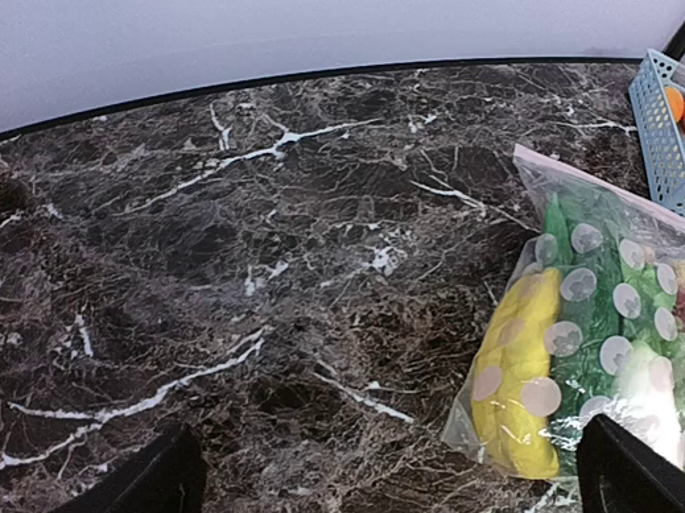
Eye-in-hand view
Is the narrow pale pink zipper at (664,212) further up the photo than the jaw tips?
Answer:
yes
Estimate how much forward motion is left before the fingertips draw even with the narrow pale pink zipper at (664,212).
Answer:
30.9 centimeters
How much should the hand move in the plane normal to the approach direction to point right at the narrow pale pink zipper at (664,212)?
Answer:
right: 28.7 centimeters / down: 7.9 centimeters
